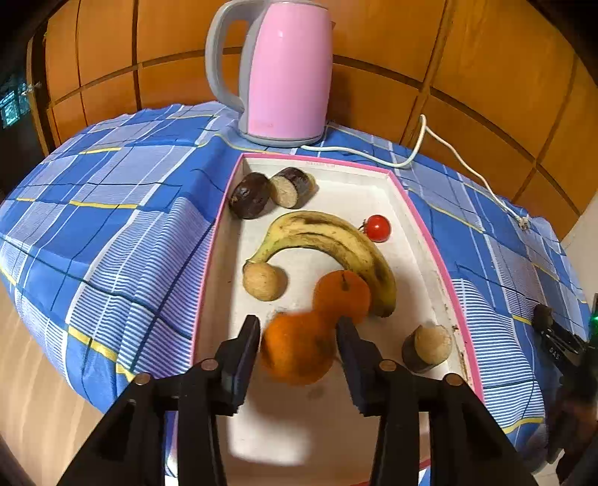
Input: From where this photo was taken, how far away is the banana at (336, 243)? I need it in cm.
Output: Roughly 18 centimetres
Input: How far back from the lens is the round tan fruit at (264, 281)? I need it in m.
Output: Roughly 0.15 metres
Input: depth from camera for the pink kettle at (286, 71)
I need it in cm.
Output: Roughly 23 centimetres
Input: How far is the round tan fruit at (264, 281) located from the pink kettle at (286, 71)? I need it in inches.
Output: Roughly 11 inches
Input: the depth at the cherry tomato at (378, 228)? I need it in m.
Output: Roughly 0.20 metres
